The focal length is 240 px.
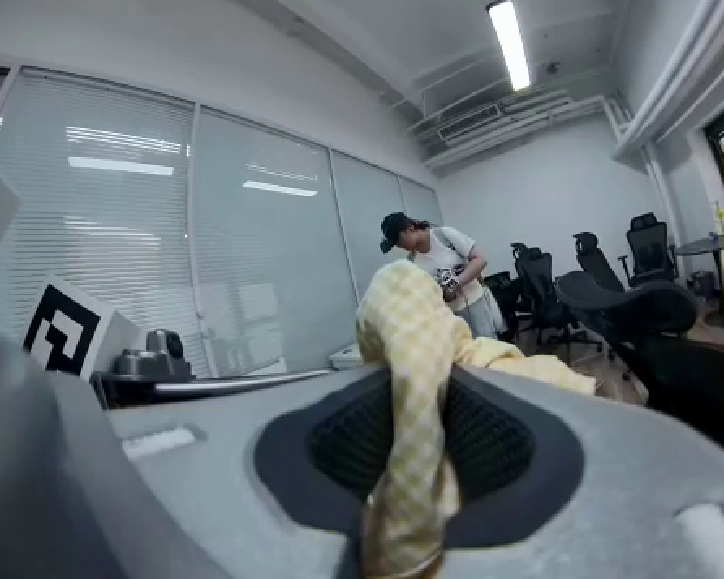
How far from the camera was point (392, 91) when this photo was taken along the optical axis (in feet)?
9.288

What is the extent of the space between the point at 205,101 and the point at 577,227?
455.8 centimetres

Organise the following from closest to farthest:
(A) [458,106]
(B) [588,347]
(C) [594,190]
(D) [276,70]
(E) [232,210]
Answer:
(E) [232,210] → (D) [276,70] → (B) [588,347] → (C) [594,190] → (A) [458,106]

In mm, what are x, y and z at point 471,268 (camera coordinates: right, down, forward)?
(683, -119, 1432)

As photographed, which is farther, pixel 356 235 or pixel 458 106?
pixel 458 106

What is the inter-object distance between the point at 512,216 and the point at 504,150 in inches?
46.81

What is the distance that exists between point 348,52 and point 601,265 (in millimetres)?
3600

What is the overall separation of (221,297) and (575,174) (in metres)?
4.496

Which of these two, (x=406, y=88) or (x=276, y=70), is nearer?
(x=276, y=70)

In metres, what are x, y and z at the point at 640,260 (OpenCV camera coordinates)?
(3.480, -0.193, 1.886)

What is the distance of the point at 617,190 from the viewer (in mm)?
2150

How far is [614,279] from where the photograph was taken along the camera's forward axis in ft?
4.735

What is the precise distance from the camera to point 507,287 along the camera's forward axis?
200.4 centimetres

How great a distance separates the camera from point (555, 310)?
196.4 cm

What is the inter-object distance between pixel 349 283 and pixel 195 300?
1.194 metres

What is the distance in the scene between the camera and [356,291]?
2196 millimetres

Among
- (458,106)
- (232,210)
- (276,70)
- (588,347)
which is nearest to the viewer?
(232,210)

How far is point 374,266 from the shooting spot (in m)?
2.408

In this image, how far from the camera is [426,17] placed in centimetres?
152.6

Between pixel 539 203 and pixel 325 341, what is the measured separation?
3.614 meters

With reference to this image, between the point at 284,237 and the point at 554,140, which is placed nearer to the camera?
the point at 284,237

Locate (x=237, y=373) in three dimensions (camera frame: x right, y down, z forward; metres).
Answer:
(-0.723, 0.497, 1.407)

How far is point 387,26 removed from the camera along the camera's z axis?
1690 mm
